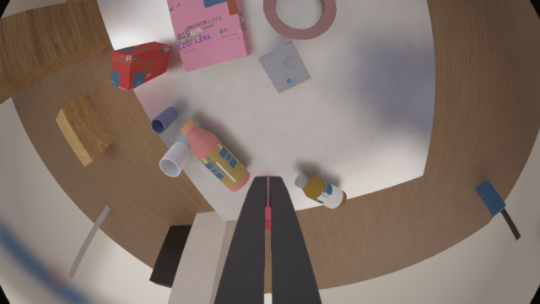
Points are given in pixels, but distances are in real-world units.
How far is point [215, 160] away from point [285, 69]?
About 21.2 centimetres
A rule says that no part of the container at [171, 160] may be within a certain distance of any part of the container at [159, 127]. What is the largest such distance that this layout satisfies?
About 5.2 centimetres
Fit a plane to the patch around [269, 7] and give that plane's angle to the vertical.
About 90°
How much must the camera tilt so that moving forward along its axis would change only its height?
About 35°
